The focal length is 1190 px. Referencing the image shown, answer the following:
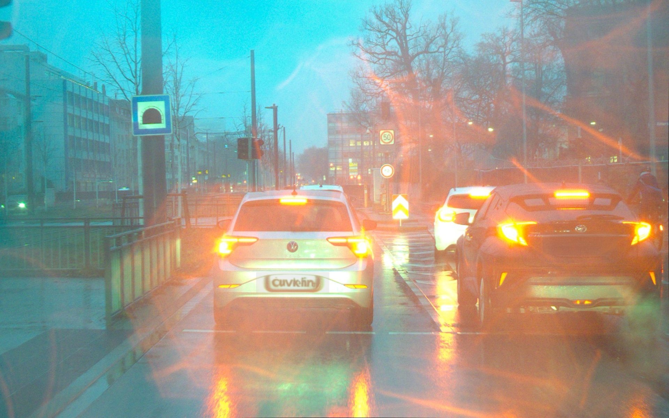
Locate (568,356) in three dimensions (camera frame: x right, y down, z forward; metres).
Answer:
(2.23, 1.41, 11.23)

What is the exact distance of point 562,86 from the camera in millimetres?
11253

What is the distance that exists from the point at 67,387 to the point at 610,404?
5.11 m

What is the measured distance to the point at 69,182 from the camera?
1767cm

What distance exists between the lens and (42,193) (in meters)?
17.6

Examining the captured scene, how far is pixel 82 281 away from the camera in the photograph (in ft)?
58.3

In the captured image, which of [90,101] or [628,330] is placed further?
[90,101]

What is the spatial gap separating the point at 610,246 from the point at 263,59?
802cm

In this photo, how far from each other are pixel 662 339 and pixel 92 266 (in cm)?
1326

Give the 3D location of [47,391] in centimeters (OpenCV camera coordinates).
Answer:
(-204, 133, 857)

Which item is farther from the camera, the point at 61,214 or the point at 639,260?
the point at 61,214

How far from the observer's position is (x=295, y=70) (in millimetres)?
17995

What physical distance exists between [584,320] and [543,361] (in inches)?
21.6

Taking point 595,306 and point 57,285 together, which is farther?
point 57,285

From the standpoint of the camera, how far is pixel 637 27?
1109 centimetres

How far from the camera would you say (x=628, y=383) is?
11.2m

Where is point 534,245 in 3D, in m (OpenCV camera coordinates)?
(1.92, 0.38, 11.32)

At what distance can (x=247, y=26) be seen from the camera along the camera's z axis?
17.9m

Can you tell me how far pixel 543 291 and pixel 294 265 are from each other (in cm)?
251

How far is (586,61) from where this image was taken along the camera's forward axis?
11.2 meters

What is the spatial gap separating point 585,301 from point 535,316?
1.63 feet
